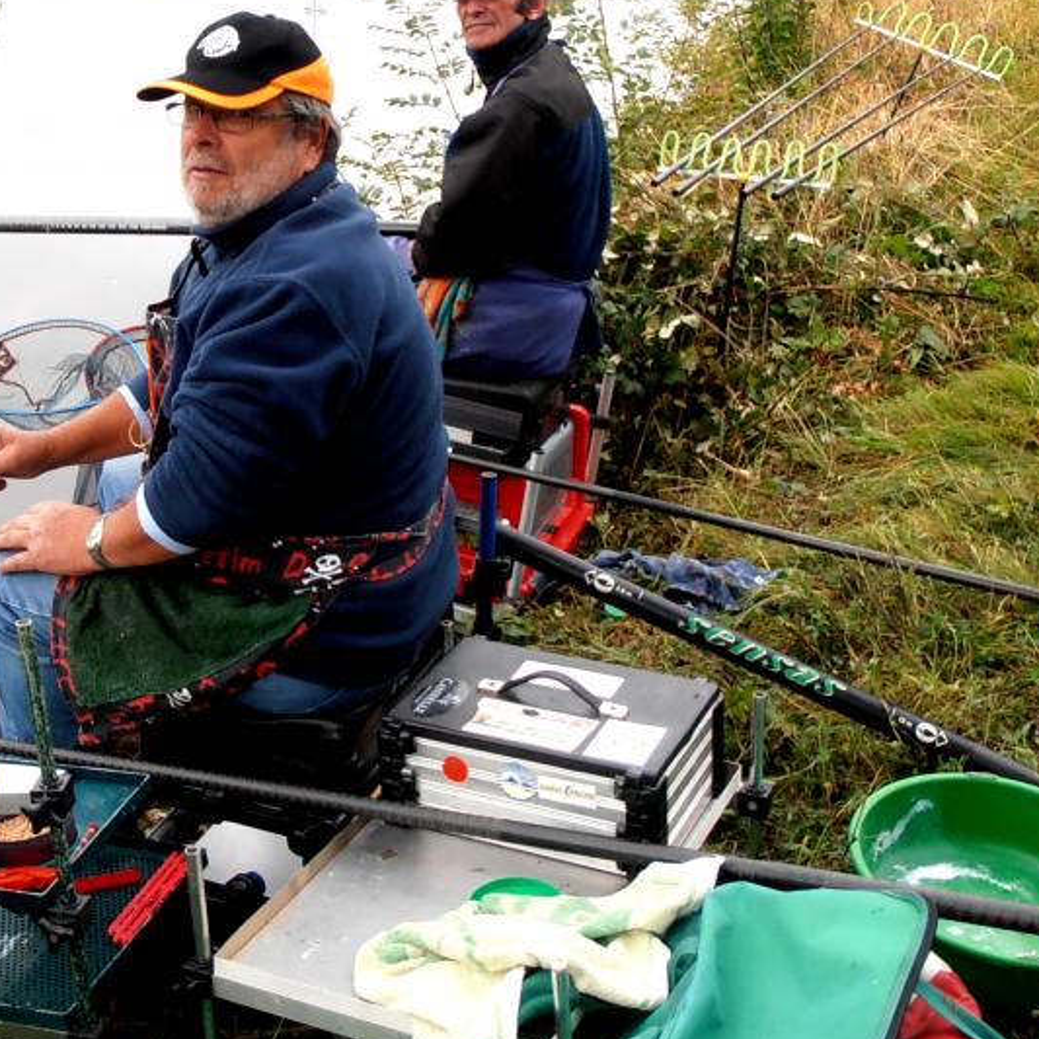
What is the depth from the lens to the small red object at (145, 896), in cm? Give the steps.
Edge pixels: (186, 857), (112, 943)
Real span across the line of sight ≈ 17.7 cm
Span in the image = sqrt((186 - 112)^2 + (943 - 857)^2) = 113 px
Focal length ≈ 1710 px
Depth = focal length * real span / span in the image = 1710 * 17.7 / 113 = 267.8 cm
